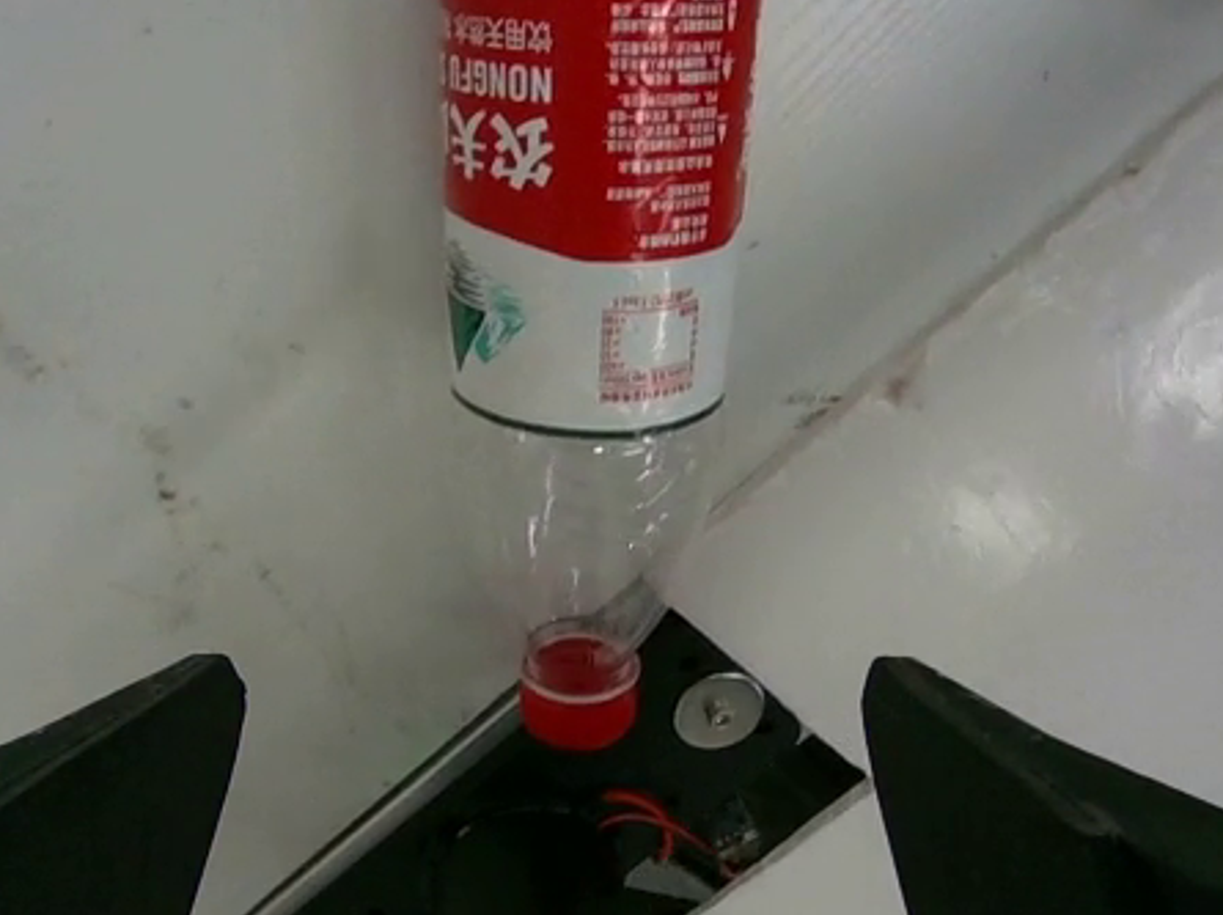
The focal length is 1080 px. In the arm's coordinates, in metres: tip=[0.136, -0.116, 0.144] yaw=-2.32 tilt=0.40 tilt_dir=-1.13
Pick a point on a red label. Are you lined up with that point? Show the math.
Red label: pixel (597, 53)
Going straight down, the gripper lands at: (514, 437)
Offset right in the image: about 0.017 m
Offset up in the image: about 0.073 m
Image right, in the arm's axes = (cos(yaw), sin(yaw)) = (cos(-2.32), sin(-2.32)) = (-0.681, -0.732)
Image up, in the arm's axes = (-sin(yaw), cos(yaw)) = (0.732, -0.681)
Move = offset right * image right + offset up * image up = 0.017 * (-0.681, -0.732) + 0.073 * (0.732, -0.681) = (0.042, -0.062) m
Goal = tip + move = (0.136, -0.116) + (0.042, -0.062) = (0.178, -0.178) m
Length of the move = sqrt(0.042^2 + (-0.062)^2) = 0.075 m
Lined up (within 0.02 m)? 0.075 >= 0.02, so no
